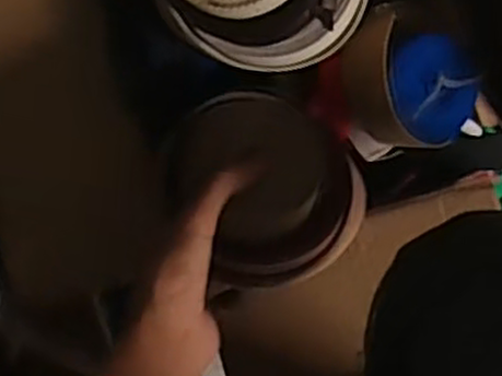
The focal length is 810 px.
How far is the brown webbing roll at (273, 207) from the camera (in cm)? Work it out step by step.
Edge pixels: (168, 187), (365, 188)
True size ~ 12.8 cm
Apparent size = sqrt((365 - 168)**2 + (188 - 187)**2) = 197 px
Distance from the camera = focal length * true size / apparent size = 810 * 12.8 / 197 = 52.6 cm
